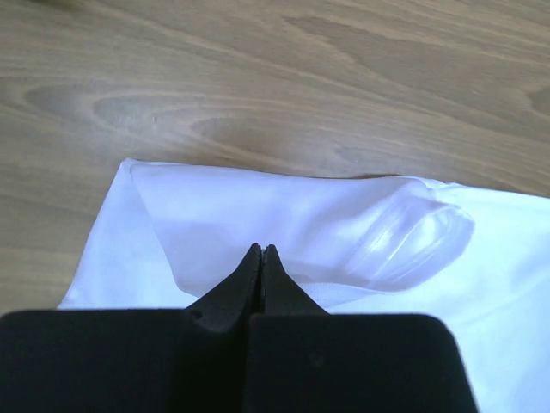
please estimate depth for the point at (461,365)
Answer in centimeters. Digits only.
3.1
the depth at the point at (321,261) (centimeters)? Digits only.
22.9
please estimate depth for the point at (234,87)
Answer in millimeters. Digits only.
208
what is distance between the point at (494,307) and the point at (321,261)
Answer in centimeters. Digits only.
16.1
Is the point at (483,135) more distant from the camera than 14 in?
No.
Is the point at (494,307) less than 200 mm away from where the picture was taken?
No.
